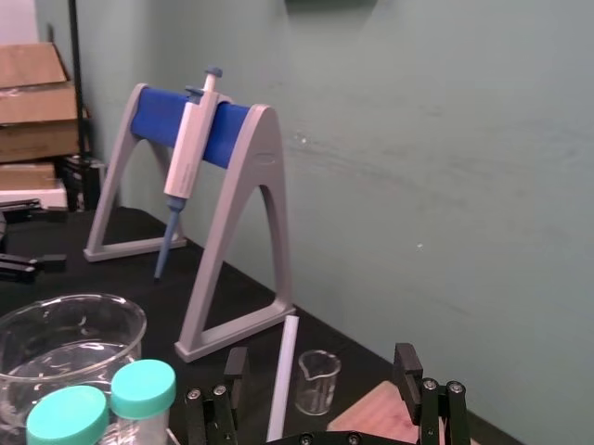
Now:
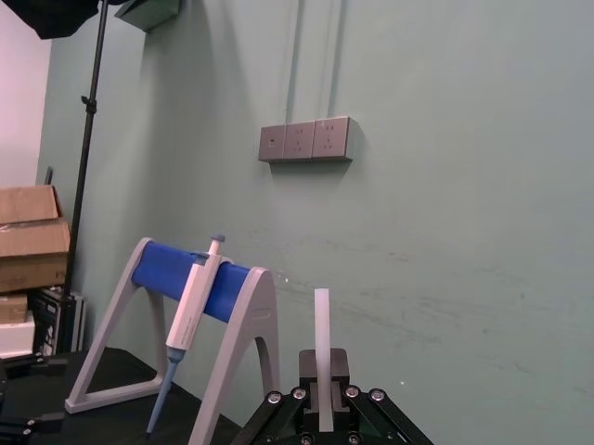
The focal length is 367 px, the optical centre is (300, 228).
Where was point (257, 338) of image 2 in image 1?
[262, 187]
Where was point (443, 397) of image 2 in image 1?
[460, 259]
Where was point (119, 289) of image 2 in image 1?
[119, 141]
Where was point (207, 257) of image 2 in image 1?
[202, 94]
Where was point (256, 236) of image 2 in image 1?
[271, 93]
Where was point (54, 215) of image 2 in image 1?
[61, 78]
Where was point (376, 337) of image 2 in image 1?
[396, 200]
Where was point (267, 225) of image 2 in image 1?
[283, 79]
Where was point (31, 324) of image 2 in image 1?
[61, 190]
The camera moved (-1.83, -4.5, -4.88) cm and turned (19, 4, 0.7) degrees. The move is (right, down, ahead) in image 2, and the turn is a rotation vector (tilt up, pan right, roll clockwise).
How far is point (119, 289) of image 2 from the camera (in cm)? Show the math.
Match in image 1: (119, 141)
Lens distortion: small
Corrected for the turn = (119, 141) rotated by (-19, -4, -0.7) degrees = (90, 266)
Parallax in x = 90 - 119 = -29 px
Pixels from centre = 90 - 300 = -210 px
Depth = (focal length · move right - pixels from centre · move ahead) / parallax = (367 · (-1.83) - (-210) · (-4.88)) / (-29) = (-671.61 - 1024.8) / (-29) = -1696.41 / (-29) = 58.5 cm
